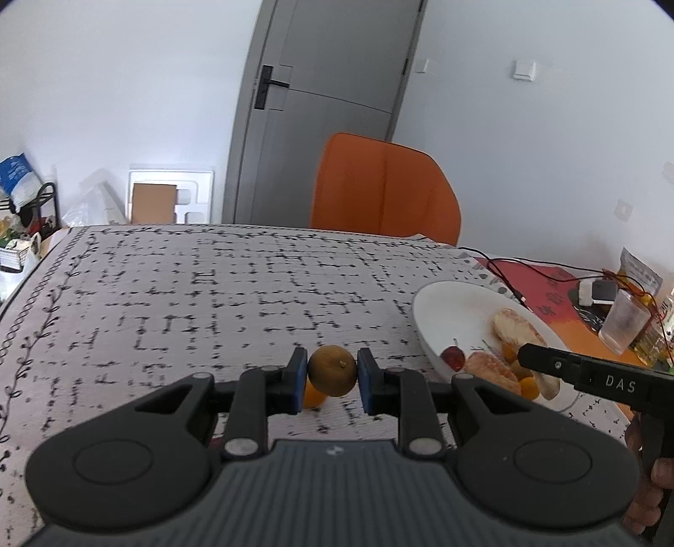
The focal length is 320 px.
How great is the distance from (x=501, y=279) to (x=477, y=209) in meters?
0.75

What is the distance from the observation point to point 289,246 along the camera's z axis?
0.43 m

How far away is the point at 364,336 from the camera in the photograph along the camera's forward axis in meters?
0.29

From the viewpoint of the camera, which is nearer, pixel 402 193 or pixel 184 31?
pixel 402 193

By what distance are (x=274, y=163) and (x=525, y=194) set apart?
3.989 ft

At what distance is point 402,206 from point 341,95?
3.325 feet

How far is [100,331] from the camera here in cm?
21.0

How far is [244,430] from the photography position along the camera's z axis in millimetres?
65

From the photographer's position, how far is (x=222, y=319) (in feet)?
0.87

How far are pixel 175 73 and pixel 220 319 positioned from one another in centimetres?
151.2

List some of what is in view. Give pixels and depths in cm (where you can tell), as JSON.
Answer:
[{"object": "small brownish-orange fruit", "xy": [332, 370], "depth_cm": 12.5}, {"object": "patterned cloth", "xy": [211, 303], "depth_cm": 28.4}, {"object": "white plate", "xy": [438, 303], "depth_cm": 33.1}, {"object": "orange chair", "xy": [386, 193], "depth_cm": 82.3}, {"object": "red fruit", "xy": [453, 357]}]

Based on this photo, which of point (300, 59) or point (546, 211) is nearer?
point (546, 211)

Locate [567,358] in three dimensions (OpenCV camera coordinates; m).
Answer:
(0.154, 0.051, 0.161)

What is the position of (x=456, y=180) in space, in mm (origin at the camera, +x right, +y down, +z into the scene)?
(528, -435, 1240)

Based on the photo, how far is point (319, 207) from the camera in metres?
0.66

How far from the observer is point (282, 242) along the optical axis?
1.435ft

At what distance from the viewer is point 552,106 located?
2.445 feet

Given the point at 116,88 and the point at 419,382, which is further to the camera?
the point at 116,88
